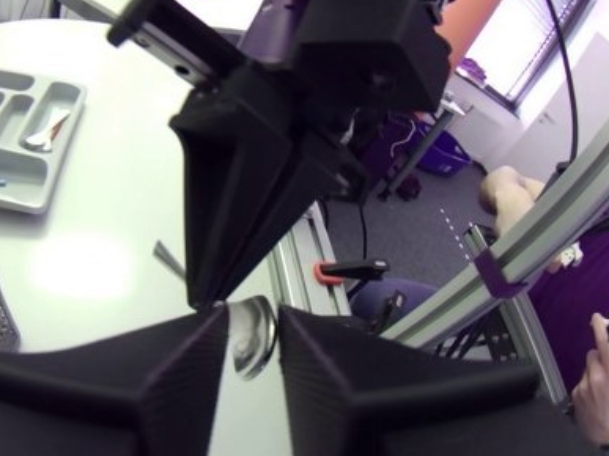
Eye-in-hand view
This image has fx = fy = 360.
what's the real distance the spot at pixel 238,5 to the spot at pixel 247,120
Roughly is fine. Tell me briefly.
About 151 cm.

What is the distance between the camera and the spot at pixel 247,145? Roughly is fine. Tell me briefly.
It's roughly 12 cm from the lens.

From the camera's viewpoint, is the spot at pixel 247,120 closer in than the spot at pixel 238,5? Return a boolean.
true

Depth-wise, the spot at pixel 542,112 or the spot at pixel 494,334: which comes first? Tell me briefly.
The spot at pixel 494,334, by the look of it.

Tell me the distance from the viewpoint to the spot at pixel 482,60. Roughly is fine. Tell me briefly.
I'd estimate 286 cm.

